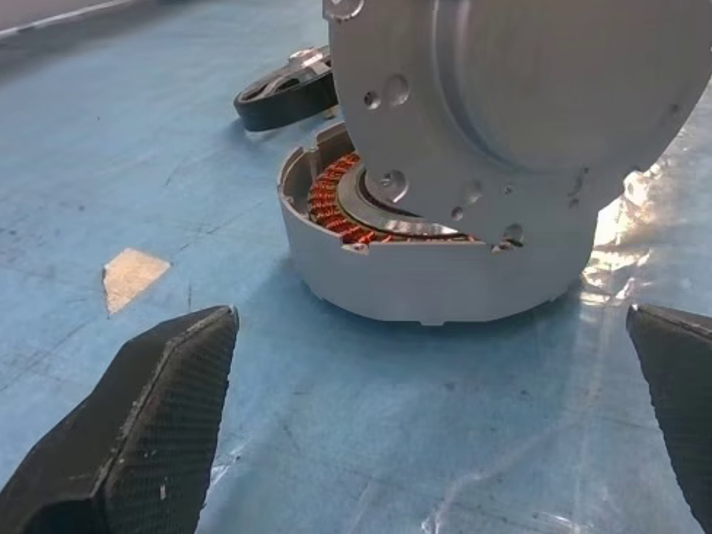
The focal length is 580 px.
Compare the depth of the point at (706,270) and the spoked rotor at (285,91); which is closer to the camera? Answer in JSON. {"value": "point at (706,270)"}
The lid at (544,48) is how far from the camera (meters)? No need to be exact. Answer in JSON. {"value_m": 0.10}
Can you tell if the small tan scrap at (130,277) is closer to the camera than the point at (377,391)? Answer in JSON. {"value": false}
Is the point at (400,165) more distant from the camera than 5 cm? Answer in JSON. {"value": true}
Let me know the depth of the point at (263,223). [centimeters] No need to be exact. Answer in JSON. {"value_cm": 21}
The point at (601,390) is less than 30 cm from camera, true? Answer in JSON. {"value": true}
